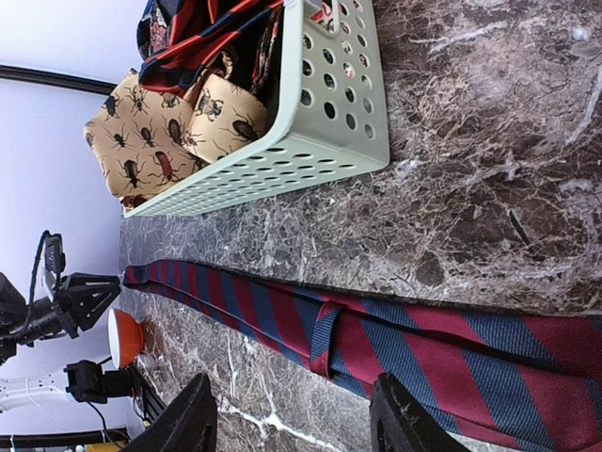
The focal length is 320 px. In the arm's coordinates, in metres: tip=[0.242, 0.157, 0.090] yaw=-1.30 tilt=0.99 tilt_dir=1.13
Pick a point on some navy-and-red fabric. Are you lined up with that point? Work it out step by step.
Navy-and-red fabric: pixel (504, 380)
Where the gripper would land if lowered straight down: (409, 347)
Gap right in the picture ≈ 0.049 m
Gap up in the picture ≈ -0.010 m
Picture right, in the arm's axes = (cos(yaw), sin(yaw)) = (cos(-1.30), sin(-1.30)) = (0.267, -0.964)
Picture up, in the arm's axes = (-sin(yaw), cos(yaw)) = (0.964, 0.267)
Move = gap right · picture right + gap up · picture up = 0.049 · (0.267, -0.964) + (-0.010) · (0.964, 0.267) = (0.003, -0.050) m
Target = tip + move = (0.242, 0.157) + (0.003, -0.050) = (0.245, 0.107) m
Distance to move = √(0.003² + (-0.050)²) = 0.050 m
Lined up (within 0.02 m)? 0.050 ≥ 0.02, so no
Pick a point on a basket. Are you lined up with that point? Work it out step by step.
Basket: pixel (326, 136)
Where the gripper would land if lowered straight down: (409, 347)
Gap right in the picture ≈ -0.008 m
Gap up in the picture ≈ 0.094 m
Picture right, in the arm's axes = (cos(yaw), sin(yaw)) = (cos(-1.30), sin(-1.30)) = (0.267, -0.964)
Picture up, in the arm's axes = (-sin(yaw), cos(yaw)) = (0.964, 0.267)
Move = gap right · picture right + gap up · picture up = -0.008 · (0.267, -0.964) + 0.094 · (0.964, 0.267) = (0.088, 0.033) m
Target = tip + move = (0.242, 0.157) + (0.088, 0.033) = (0.330, 0.190) m
Distance to move = √(0.088² + 0.033²) = 0.094 m
Lined up (within 0.02 m)? 0.094 ≥ 0.02, so no
